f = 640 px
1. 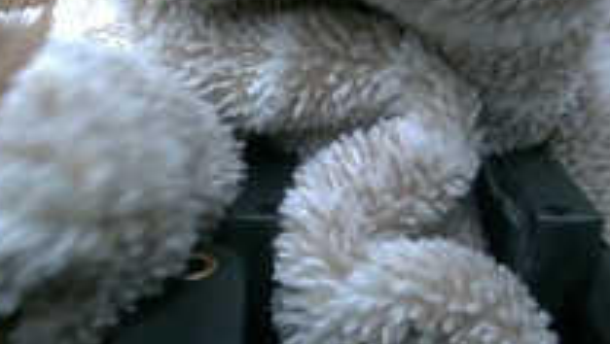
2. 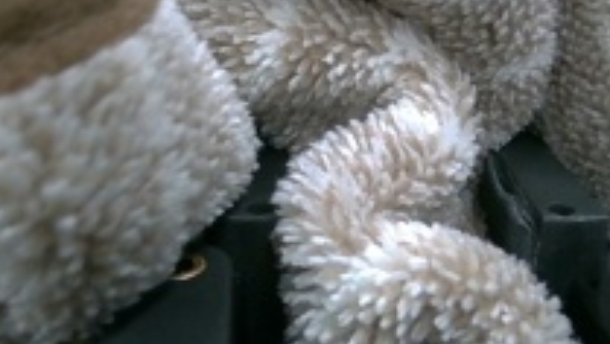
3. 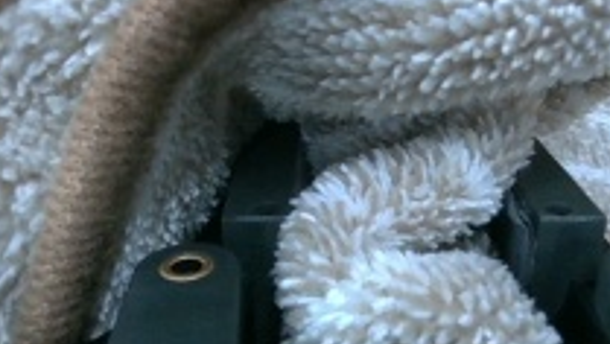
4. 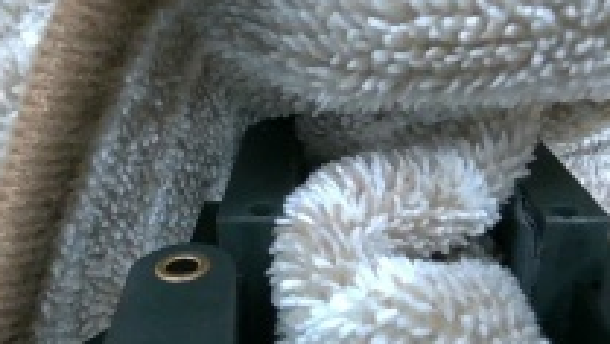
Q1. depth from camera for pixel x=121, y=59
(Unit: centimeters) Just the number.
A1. 7.8

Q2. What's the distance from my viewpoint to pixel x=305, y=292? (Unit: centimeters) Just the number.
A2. 7.1

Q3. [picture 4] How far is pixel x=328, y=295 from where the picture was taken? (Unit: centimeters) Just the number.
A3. 7.0

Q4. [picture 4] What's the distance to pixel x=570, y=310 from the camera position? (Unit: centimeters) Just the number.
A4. 7.6

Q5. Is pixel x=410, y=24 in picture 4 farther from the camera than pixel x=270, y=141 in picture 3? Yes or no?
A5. No.

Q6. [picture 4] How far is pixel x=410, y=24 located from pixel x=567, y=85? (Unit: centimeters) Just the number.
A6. 2.1

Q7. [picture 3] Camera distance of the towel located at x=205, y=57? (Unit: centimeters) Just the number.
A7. 7.7

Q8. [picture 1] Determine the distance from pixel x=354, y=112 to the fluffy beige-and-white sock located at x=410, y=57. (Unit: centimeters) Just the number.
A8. 1.0

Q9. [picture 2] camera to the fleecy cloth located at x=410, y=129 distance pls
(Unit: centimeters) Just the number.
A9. 7.9

